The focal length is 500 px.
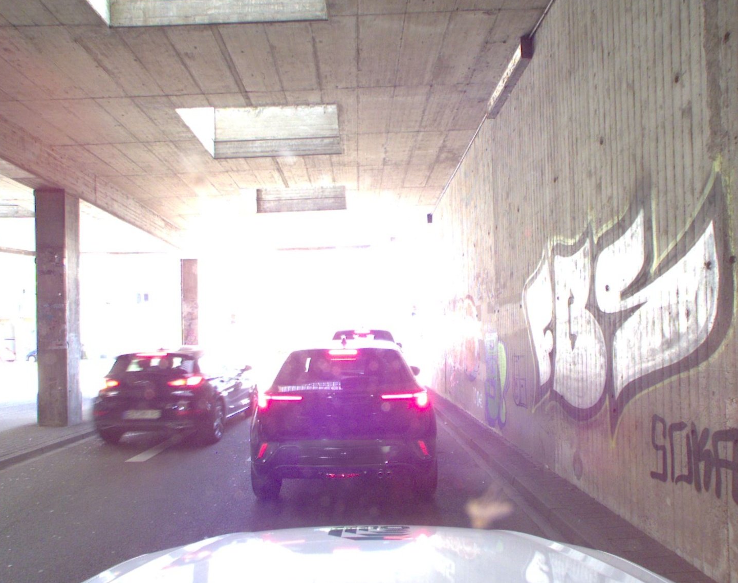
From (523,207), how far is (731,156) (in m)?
3.47

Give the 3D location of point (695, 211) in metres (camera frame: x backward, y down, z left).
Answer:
(-3.07, -0.46, -1.96)

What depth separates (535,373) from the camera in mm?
5746

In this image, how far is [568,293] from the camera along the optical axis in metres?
4.90

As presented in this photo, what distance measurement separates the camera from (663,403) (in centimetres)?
331

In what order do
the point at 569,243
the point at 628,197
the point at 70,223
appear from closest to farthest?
the point at 628,197 < the point at 569,243 < the point at 70,223

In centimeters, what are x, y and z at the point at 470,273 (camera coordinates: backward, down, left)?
(-922, -29, -185)

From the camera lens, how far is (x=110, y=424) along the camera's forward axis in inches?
254

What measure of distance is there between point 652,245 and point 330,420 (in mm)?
2811

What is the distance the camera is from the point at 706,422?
292cm

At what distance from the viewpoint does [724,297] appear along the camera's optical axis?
284 centimetres

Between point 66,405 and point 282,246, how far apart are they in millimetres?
10046

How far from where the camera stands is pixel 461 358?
10068mm

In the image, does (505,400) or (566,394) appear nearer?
(566,394)

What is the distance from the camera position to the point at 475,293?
8.83m

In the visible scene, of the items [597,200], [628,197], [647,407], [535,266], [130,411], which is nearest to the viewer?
[647,407]

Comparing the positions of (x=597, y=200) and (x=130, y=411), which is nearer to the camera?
(x=597, y=200)

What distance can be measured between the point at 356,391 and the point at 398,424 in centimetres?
56

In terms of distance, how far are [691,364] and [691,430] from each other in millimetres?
415

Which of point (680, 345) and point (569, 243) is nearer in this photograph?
point (680, 345)

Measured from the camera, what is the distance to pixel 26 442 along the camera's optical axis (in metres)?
6.96

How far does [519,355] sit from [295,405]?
326 centimetres

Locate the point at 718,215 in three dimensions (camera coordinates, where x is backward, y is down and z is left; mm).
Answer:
(-2880, -410, -1973)
